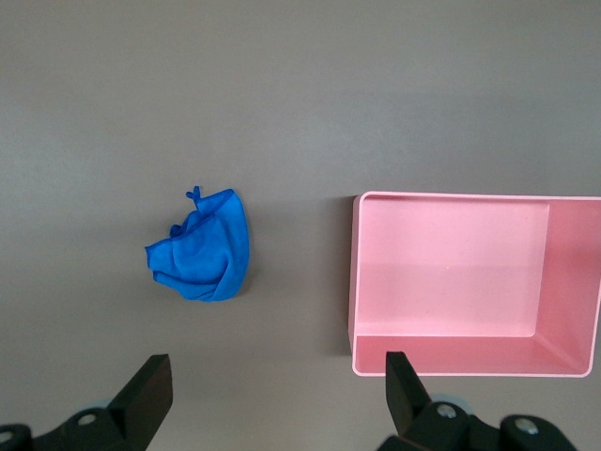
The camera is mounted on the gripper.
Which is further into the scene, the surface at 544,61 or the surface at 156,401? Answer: The surface at 544,61
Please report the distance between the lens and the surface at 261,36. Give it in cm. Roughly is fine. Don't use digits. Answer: Fifty-one centimetres
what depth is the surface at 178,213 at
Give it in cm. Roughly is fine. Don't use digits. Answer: Fifty-five centimetres
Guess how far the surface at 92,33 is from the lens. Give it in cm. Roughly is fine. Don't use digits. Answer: Fifty-one centimetres
